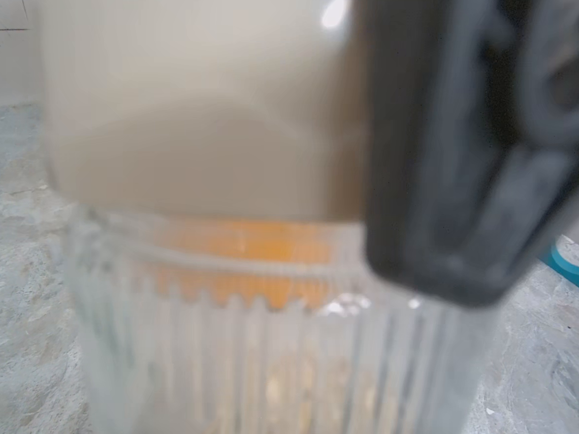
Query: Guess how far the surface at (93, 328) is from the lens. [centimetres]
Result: 22.6 centimetres.
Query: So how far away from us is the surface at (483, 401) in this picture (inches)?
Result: 10.9 inches.
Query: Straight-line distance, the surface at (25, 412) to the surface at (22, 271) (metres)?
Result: 0.113 metres.
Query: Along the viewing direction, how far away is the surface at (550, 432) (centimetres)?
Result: 27.5 centimetres.
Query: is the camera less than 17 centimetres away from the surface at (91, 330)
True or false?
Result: False.
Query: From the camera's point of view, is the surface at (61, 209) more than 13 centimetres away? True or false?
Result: True.
